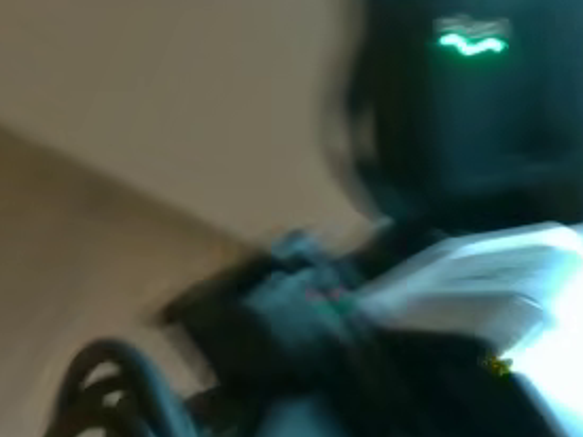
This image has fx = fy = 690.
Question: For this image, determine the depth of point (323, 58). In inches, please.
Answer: 29.8 inches

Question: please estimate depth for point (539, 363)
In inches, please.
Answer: 4.2 inches

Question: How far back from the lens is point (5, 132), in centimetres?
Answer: 77.4 centimetres

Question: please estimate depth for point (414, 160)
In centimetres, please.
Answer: 19.0 centimetres

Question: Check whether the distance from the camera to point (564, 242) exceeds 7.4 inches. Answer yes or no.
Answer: no

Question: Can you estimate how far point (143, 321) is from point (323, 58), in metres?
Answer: 0.342 metres

